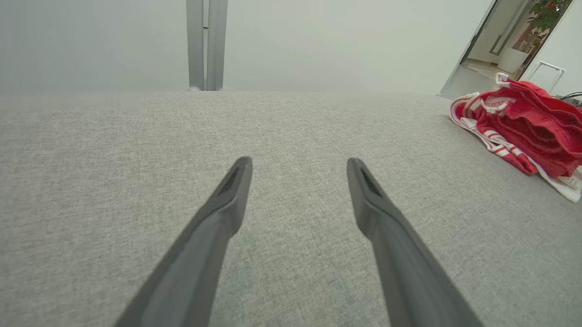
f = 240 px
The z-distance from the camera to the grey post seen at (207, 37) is 0.51 m.
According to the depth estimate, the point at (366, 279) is 0.13 m from the camera.
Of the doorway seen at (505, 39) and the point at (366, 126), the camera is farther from the doorway seen at (505, 39).
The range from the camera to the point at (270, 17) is 0.53 m.
